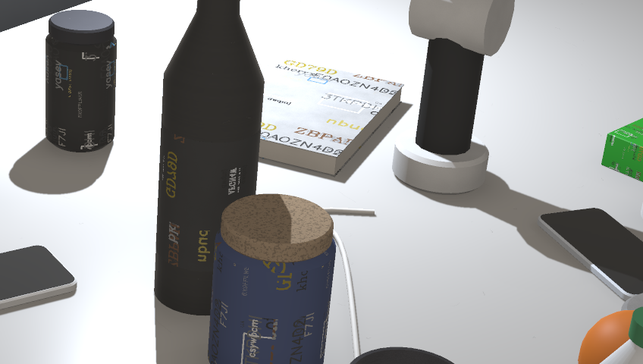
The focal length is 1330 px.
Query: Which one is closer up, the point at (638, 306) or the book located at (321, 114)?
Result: The point at (638, 306)
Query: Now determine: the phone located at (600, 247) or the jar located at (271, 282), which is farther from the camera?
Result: The phone
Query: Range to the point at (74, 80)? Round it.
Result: Approximately 1.3m
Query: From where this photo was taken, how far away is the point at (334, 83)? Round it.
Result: Approximately 1.5m
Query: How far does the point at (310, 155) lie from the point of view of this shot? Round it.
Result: Approximately 1.3m
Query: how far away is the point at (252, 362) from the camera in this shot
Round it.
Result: Approximately 0.9m
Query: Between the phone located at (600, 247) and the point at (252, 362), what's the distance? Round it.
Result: Approximately 0.4m
